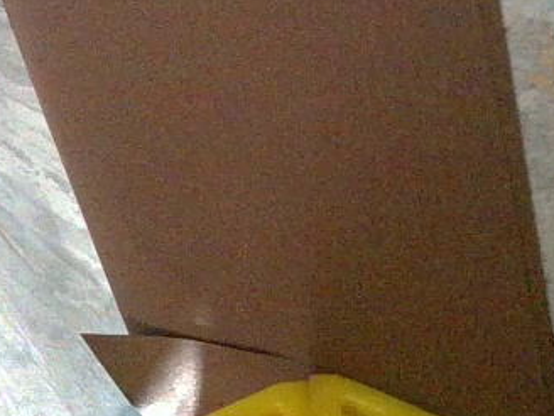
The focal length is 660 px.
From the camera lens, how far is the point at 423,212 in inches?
2.64

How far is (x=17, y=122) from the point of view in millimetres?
154

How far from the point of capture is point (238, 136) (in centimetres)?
8.6

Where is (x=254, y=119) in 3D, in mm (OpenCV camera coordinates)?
(-3, -11, 82)

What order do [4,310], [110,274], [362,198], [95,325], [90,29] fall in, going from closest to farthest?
[362,198], [90,29], [110,274], [95,325], [4,310]

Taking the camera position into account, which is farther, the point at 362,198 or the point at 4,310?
the point at 4,310

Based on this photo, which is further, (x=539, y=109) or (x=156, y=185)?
(x=156, y=185)

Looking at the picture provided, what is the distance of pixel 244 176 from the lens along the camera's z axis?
8.8 centimetres

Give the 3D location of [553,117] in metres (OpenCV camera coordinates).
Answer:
(0.022, -0.007, 0.052)

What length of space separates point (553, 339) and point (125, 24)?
71mm

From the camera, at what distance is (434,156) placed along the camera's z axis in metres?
0.063

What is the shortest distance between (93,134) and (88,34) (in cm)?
2.0

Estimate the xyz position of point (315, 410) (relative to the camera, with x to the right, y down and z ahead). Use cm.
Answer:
(0.5, 2.4, 8.2)

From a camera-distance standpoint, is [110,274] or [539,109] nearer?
[539,109]

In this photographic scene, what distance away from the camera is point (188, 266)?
0.111 meters

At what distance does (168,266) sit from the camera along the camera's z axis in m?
0.117

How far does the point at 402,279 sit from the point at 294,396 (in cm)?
2.3

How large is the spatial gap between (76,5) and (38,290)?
11.4 cm

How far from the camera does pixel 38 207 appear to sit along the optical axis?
166mm

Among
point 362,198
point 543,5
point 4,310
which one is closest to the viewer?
point 543,5

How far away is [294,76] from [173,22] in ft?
0.075

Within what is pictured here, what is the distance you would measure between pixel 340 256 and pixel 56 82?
70 millimetres

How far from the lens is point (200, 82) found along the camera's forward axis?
0.287 feet
